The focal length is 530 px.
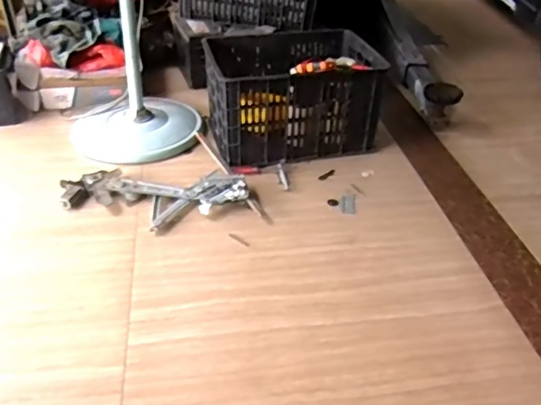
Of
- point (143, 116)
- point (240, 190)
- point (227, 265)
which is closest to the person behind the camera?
point (227, 265)

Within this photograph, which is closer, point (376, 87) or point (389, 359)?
point (389, 359)

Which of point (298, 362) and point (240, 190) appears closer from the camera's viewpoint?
point (298, 362)

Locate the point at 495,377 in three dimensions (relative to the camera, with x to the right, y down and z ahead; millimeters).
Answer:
(433, 338, 1010)

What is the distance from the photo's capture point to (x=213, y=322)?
109.9 cm

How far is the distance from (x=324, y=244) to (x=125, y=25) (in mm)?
874

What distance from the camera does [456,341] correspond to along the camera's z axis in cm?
106.6

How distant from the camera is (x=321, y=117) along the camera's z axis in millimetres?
1577

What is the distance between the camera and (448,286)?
117.5 cm

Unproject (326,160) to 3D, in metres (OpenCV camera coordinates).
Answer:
(0.172, -0.128, 1.628)

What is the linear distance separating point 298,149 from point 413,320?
694 millimetres

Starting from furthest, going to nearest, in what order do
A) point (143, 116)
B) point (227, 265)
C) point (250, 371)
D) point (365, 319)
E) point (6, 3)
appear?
point (6, 3)
point (143, 116)
point (227, 265)
point (365, 319)
point (250, 371)

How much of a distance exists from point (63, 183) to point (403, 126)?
1092 mm

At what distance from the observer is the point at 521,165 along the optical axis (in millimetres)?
1984

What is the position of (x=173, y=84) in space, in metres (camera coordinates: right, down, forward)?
(-0.378, -0.462, 2.083)

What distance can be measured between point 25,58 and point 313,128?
1.04 meters

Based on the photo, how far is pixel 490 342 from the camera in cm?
107.3

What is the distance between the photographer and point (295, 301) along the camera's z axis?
1177 mm

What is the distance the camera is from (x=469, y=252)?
4.305ft

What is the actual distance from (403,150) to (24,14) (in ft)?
5.07

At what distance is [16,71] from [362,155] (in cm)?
121.3

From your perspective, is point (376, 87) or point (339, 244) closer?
point (339, 244)

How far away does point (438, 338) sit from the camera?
3.510 ft
